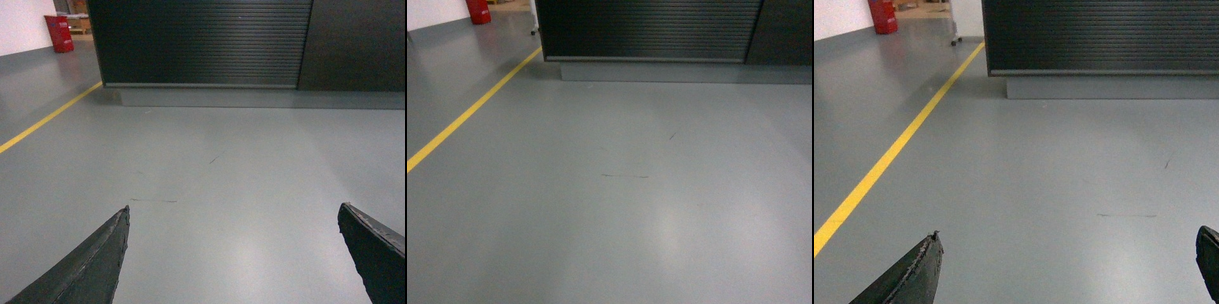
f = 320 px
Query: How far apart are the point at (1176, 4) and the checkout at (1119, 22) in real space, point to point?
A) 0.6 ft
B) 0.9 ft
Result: B
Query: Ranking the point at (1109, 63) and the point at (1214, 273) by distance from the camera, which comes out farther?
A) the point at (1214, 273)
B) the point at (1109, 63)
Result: B
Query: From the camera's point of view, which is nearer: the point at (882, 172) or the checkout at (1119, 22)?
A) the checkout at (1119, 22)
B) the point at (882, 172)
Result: B
